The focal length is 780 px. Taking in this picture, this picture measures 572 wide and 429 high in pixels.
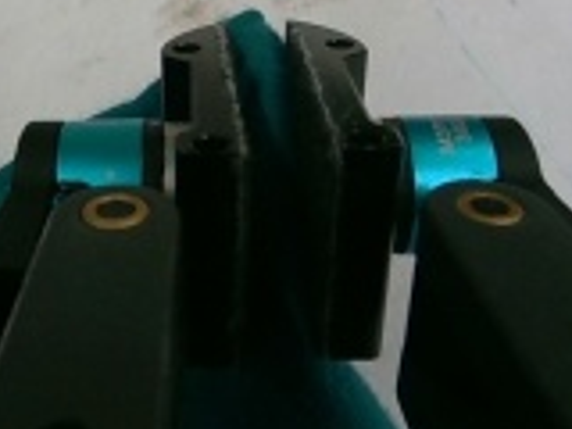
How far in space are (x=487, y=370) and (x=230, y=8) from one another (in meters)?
0.160

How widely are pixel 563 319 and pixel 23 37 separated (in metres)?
0.181

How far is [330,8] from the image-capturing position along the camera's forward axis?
0.207 m

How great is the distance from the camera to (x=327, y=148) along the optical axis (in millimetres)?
93

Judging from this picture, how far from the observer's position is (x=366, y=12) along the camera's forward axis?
8.09 inches

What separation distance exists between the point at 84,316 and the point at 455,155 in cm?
5.0

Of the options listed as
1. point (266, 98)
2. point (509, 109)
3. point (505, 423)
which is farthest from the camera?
point (509, 109)

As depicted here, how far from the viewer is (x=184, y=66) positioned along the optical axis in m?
0.115

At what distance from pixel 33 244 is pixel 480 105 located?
0.448 feet

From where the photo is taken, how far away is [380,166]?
9.0 cm

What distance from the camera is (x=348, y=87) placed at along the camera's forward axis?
0.102 meters

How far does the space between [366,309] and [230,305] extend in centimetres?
1.7

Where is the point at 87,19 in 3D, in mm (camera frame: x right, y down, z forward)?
(-56, -55, 209)

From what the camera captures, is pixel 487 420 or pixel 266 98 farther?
pixel 266 98

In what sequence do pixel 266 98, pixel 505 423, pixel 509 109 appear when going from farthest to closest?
pixel 509 109 → pixel 266 98 → pixel 505 423

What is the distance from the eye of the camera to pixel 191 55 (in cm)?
11.9

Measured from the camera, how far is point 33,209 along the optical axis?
8.7 centimetres

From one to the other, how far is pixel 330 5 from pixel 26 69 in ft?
0.276

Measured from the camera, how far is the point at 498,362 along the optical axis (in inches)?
2.56

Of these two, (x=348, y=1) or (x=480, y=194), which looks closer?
(x=480, y=194)

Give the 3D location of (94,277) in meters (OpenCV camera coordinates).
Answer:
(-0.017, 0.005, 0.066)

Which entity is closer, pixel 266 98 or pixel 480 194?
pixel 480 194

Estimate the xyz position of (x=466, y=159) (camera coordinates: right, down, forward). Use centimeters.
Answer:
(2.1, -0.7, 9.4)
